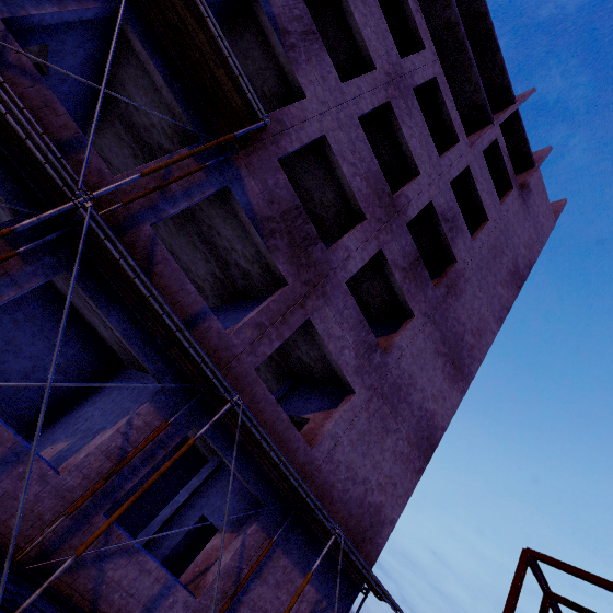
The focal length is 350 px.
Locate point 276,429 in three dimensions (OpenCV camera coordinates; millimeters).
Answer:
(-750, 3149, 8883)

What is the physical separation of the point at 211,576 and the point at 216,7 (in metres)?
14.8

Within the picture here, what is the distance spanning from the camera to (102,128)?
39.5 ft

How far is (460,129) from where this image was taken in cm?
1600

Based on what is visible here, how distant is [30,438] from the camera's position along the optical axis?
11.9 m

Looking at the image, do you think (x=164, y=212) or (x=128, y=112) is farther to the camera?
(x=128, y=112)

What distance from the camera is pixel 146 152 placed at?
11150 millimetres

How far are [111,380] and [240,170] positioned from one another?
9282 mm

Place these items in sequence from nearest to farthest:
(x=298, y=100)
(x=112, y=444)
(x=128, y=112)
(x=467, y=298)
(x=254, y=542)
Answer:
(x=112, y=444) → (x=254, y=542) → (x=128, y=112) → (x=298, y=100) → (x=467, y=298)

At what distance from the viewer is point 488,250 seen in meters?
16.8

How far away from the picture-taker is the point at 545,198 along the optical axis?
72.8 ft

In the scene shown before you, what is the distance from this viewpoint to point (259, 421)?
28.3 ft

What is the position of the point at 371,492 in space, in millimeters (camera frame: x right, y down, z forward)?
(2049, 5792, 10732)

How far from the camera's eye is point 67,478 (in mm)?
6255

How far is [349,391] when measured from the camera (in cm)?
1085

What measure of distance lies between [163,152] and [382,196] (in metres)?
7.09

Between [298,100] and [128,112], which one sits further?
[298,100]

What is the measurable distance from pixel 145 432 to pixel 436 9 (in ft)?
72.8

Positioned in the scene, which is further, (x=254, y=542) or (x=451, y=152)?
(x=451, y=152)

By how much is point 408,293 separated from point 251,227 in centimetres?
651

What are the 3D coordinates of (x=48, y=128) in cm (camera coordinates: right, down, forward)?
(-468, -323, 658)

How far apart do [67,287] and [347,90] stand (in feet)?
35.2

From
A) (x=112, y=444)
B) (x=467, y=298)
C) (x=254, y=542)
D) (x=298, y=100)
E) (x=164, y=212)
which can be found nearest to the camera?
(x=112, y=444)
